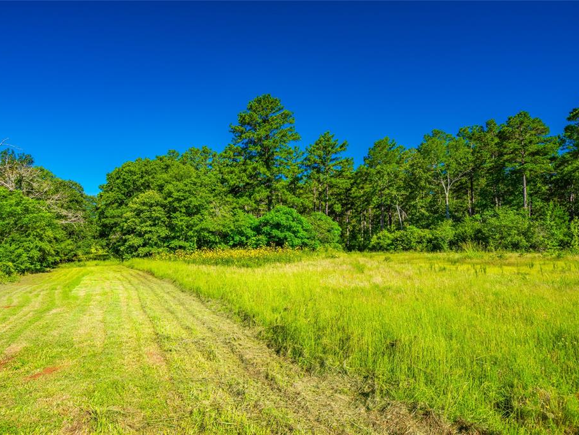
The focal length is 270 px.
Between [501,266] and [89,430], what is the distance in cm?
1818

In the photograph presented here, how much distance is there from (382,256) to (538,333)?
2325cm

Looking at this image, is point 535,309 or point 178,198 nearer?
point 535,309

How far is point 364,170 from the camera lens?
148 ft

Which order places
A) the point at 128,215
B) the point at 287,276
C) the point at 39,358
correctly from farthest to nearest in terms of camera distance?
the point at 128,215, the point at 287,276, the point at 39,358

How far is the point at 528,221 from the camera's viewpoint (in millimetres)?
25234

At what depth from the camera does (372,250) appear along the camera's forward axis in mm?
38904

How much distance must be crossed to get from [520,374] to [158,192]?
110ft

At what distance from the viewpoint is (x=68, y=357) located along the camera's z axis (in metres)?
4.38

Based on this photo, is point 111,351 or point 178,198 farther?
point 178,198

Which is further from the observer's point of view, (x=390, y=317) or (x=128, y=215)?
(x=128, y=215)

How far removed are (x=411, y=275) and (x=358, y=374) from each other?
901cm

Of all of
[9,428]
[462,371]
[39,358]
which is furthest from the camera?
[39,358]

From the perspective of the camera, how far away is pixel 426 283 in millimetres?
9664

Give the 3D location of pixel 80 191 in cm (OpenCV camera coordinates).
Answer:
(-3688, -455, 4646)

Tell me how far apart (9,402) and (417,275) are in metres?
12.5

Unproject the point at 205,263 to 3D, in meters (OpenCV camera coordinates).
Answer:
(-5.75, 3.10, 18.34)

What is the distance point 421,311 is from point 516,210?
3603 centimetres

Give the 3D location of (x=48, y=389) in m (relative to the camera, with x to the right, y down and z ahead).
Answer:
(-3.17, 2.25, 3.44)

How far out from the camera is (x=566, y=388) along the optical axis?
3181mm

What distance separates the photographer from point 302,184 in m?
42.9

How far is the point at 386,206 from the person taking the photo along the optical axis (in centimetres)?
4638

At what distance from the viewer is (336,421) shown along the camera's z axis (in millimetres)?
3111
